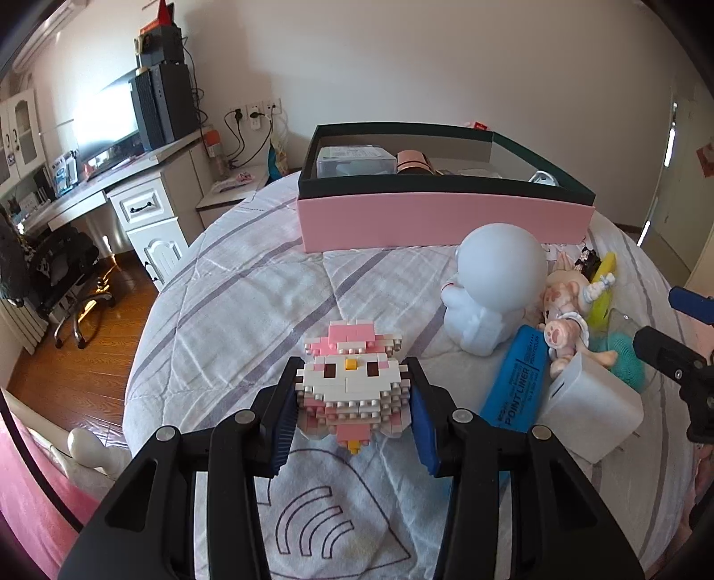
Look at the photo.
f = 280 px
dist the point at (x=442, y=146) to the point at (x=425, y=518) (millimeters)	430
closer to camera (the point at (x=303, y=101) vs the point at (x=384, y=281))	point at (x=384, y=281)
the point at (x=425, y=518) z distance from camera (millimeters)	77
